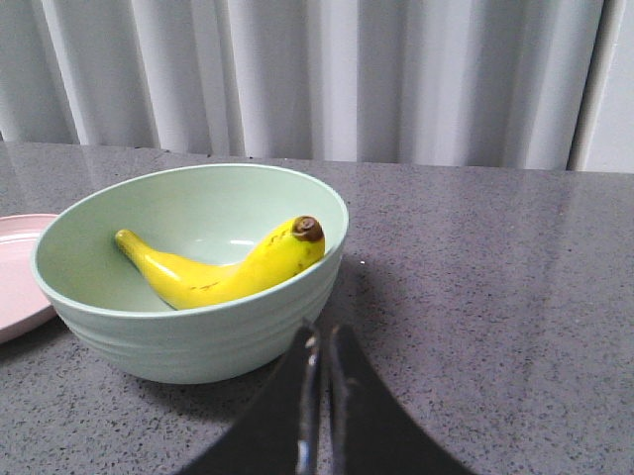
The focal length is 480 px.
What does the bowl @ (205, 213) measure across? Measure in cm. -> roughly 15.8 centimetres
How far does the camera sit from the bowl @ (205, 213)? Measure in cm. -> roughly 40.8 centimetres
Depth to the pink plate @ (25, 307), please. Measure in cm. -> roughly 39.0 centimetres
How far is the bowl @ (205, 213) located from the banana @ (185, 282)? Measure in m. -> roughly 0.083 metres
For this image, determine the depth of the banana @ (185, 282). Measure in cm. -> roughly 34.2 centimetres
